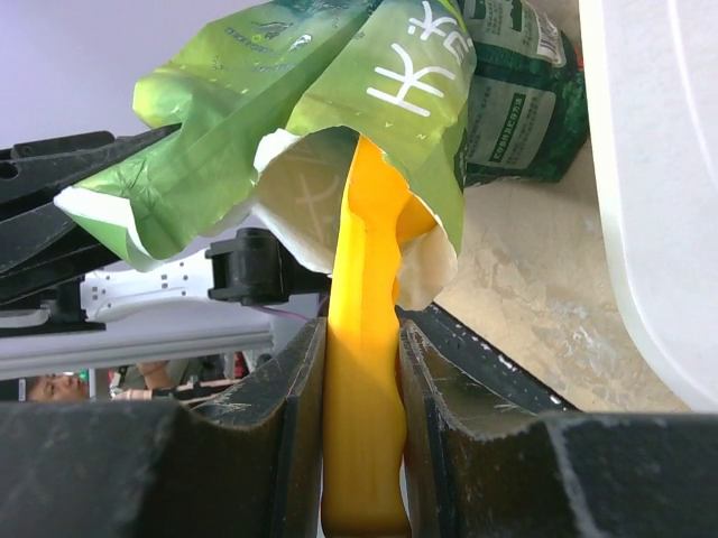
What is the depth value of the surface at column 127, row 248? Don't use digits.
Seventeen centimetres.
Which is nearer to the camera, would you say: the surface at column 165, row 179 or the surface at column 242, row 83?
The surface at column 165, row 179.
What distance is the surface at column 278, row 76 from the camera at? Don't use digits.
Twenty centimetres.
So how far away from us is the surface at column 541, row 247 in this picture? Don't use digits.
Twenty-nine centimetres.
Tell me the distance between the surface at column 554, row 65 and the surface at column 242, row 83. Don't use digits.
Fifteen centimetres.
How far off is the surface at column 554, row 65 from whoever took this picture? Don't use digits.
Twenty-two centimetres.
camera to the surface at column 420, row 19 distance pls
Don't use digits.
Nineteen centimetres.
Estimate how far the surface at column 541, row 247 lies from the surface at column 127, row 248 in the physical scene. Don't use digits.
Twenty-four centimetres.
